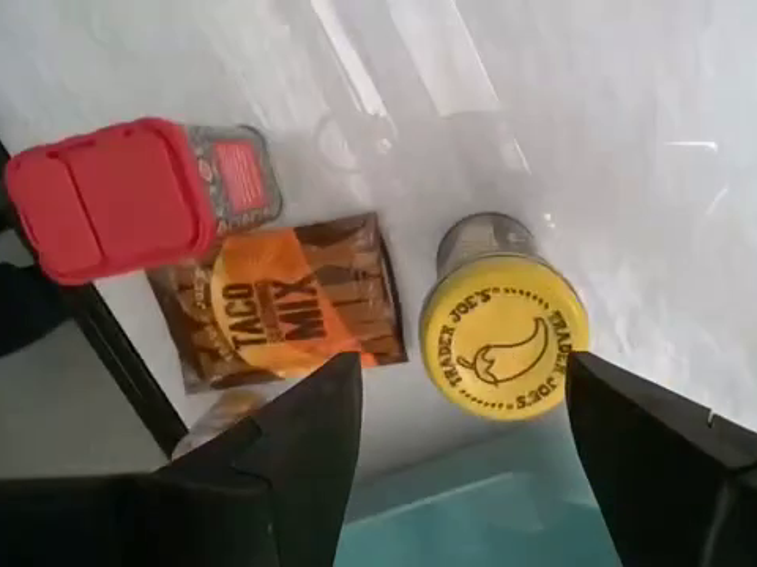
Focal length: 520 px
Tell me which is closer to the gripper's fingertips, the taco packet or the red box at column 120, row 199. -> red box
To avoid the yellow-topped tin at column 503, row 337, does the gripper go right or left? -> left
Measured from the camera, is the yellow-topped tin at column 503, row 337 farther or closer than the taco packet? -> closer
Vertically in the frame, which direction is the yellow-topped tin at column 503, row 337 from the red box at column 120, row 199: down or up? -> down
